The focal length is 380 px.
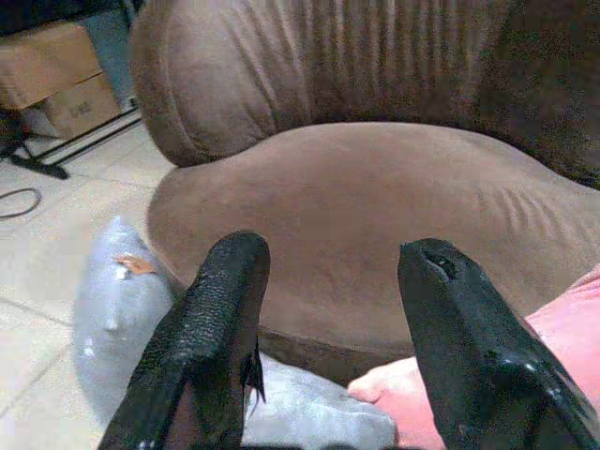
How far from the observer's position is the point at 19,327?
949 mm

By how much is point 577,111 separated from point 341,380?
1.671ft

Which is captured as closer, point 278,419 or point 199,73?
point 278,419

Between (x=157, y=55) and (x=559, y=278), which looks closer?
(x=559, y=278)

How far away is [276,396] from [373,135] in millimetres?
503

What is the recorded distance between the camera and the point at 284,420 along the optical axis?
1.168ft

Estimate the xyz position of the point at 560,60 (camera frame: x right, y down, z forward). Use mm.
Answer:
(386, -244, 570)

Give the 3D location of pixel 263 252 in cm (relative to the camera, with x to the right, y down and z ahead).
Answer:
(-1.0, 0.7, 9.2)

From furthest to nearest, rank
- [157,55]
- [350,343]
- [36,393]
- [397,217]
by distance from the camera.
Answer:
[36,393] > [157,55] > [397,217] > [350,343]

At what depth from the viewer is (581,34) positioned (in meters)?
0.541

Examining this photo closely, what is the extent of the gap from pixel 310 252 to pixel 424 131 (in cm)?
39.9

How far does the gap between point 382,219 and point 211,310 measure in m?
0.442

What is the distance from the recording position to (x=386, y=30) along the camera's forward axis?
2.336ft

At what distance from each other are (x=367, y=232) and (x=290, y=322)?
14.6 centimetres

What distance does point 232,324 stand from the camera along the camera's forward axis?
0.063m

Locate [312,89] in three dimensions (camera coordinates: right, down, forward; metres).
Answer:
(0.019, -0.273, 0.778)

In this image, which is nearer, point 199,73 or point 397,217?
point 397,217

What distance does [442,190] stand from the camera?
52.9 centimetres

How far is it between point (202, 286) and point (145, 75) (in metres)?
0.654

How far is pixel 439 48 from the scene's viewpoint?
27.39 inches

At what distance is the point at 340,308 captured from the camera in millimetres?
424

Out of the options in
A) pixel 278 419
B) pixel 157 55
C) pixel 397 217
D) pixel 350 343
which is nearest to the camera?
pixel 278 419

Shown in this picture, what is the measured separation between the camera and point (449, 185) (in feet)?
1.777
